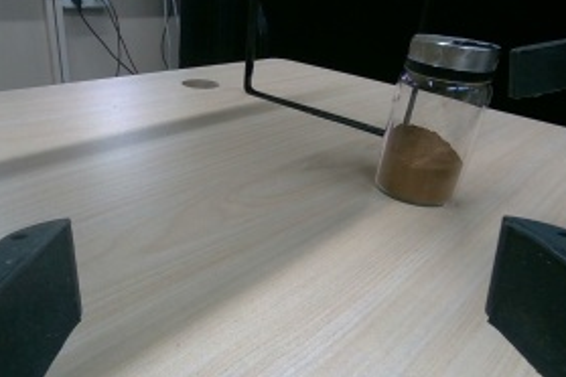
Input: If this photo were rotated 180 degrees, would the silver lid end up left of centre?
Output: yes
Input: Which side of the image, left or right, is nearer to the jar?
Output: right
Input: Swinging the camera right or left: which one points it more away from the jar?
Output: left
